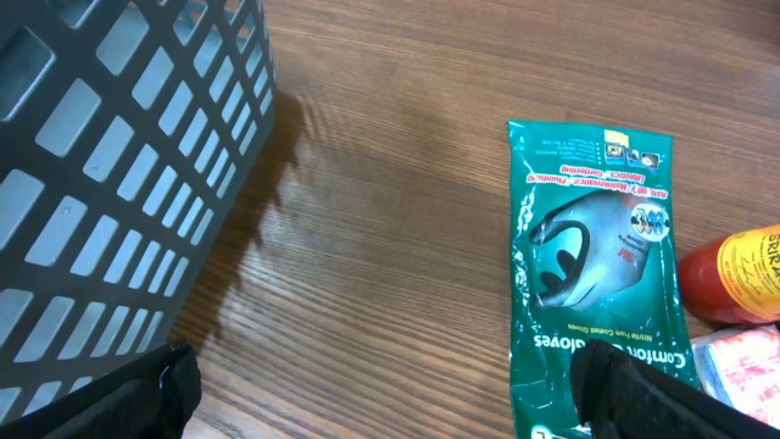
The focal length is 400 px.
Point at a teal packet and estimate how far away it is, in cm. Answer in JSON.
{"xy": [594, 267], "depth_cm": 29.7}
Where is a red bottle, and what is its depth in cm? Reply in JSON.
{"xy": [729, 270], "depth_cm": 26.2}
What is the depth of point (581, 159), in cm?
32.3
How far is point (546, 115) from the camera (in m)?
0.36
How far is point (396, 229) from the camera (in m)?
0.32
